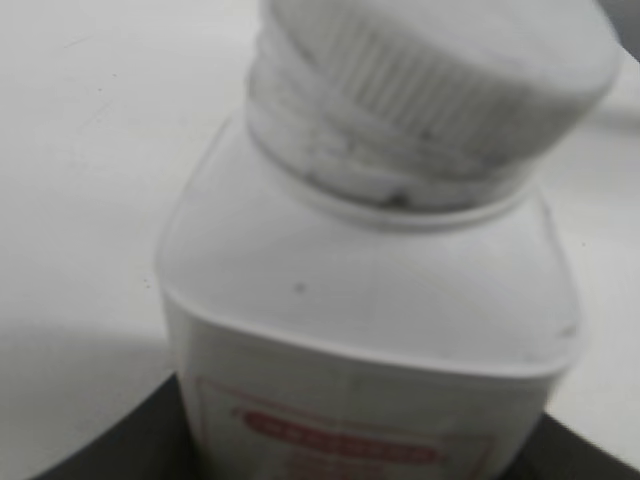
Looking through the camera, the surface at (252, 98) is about 0.28 meters away.
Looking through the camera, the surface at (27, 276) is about 0.17 meters away.
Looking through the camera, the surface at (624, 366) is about 0.18 meters away.
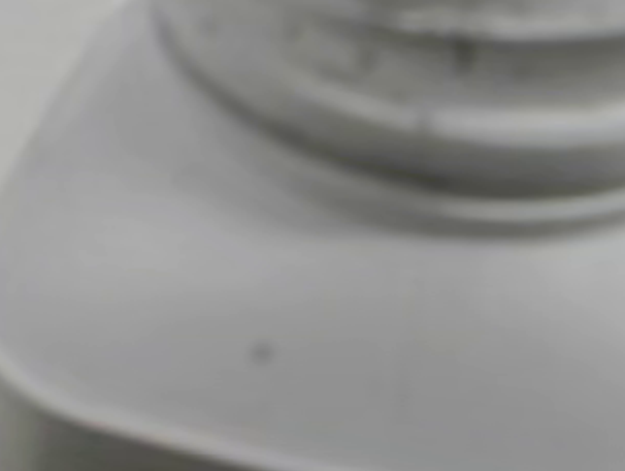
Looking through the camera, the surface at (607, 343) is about 0.20 meters away.
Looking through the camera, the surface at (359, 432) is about 0.17 meters away.
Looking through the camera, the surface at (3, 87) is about 0.23 meters away.
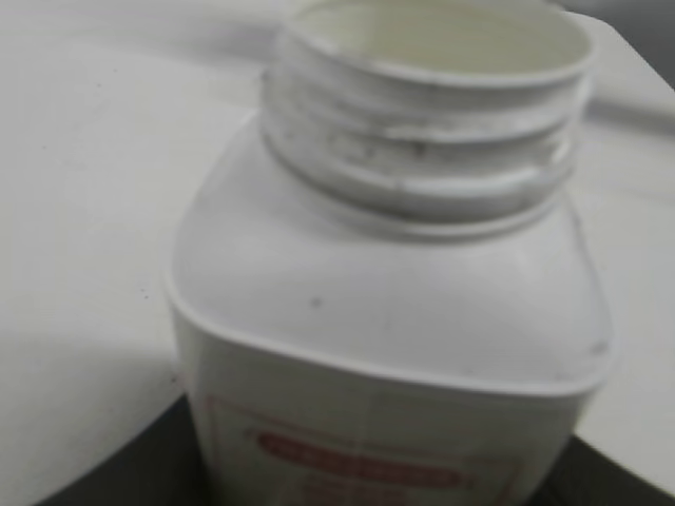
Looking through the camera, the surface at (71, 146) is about 0.23 meters away.
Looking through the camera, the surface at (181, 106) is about 0.28 meters away.
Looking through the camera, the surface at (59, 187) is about 0.21 meters away.
